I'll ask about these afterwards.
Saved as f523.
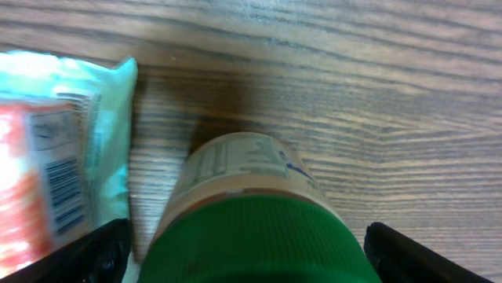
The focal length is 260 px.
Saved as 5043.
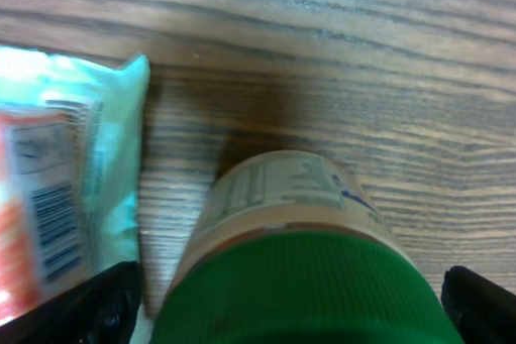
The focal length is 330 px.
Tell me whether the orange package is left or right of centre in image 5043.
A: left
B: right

A

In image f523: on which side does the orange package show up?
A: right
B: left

B

